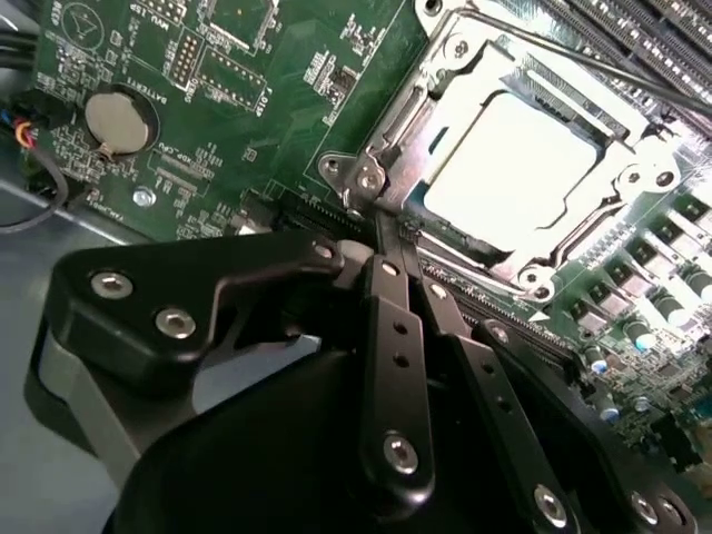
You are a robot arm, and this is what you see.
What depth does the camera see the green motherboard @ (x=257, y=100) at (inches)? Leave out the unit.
5.4
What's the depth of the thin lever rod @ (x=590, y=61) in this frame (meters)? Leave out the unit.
0.123
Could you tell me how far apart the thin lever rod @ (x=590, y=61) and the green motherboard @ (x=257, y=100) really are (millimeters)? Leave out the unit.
99
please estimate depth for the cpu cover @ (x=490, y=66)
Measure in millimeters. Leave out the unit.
122
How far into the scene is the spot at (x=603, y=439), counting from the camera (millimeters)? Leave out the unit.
89
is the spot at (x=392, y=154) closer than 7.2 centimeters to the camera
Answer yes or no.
no
